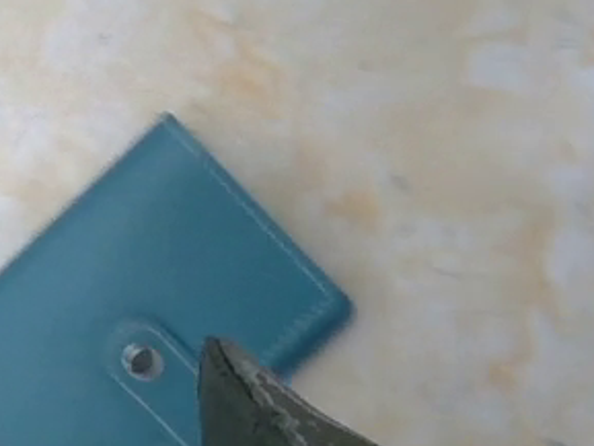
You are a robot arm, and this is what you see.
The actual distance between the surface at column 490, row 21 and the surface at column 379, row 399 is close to 11.1 cm.
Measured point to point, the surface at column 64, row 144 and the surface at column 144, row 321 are 6.1 cm apart.
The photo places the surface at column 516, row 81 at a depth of 27.0 cm.
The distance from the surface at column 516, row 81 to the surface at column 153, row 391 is 13.3 cm.
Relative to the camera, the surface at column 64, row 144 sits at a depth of 26.1 cm.
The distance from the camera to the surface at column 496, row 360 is 26.7 cm.
